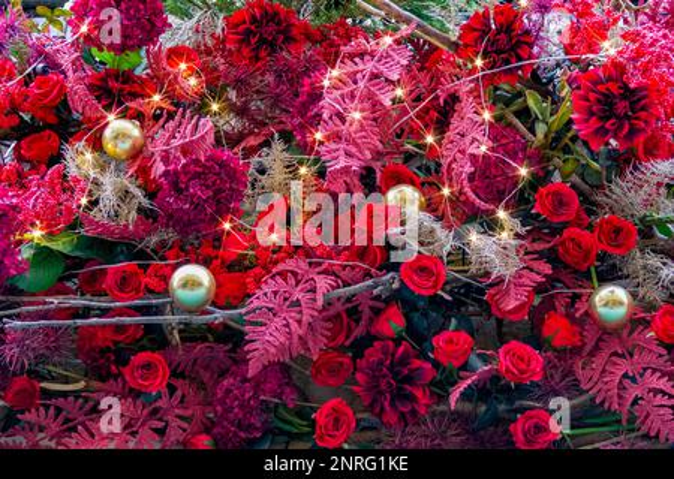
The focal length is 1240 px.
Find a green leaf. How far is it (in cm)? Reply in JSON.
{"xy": [41, 271], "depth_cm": 160.8}
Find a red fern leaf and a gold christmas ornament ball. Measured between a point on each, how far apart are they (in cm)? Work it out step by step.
Red fern leaf: at (288, 315), depth ≈ 151.8 cm
Gold christmas ornament ball: at (192, 288), depth ≈ 151.2 cm
Gap across the image ≈ 12.1 cm
Depth gap = 151.8 − 151.2 = 0.6 cm
Straight-line distance = √(gap across the image² + depth gap²) = √(12.1² + 0.6²) = 12.1 cm
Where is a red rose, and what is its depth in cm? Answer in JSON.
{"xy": [334, 424], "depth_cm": 154.9}
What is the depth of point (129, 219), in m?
1.615
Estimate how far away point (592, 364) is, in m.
1.553
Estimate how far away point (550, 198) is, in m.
1.573
